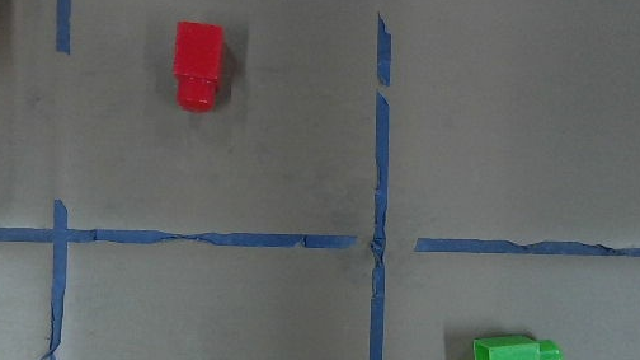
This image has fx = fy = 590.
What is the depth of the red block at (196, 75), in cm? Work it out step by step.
Actual size ≈ 5.9 cm
Edges: (194, 111), (200, 24)
Size in the image = sqrt((200 - 194)^2 + (111 - 24)^2) = 87 px
Depth = focal length * actual size / size in the image = 590 * 5.9 / 87 = 40.0 cm
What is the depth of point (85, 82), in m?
0.43
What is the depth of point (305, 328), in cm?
44.8
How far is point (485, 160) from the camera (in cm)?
45.0
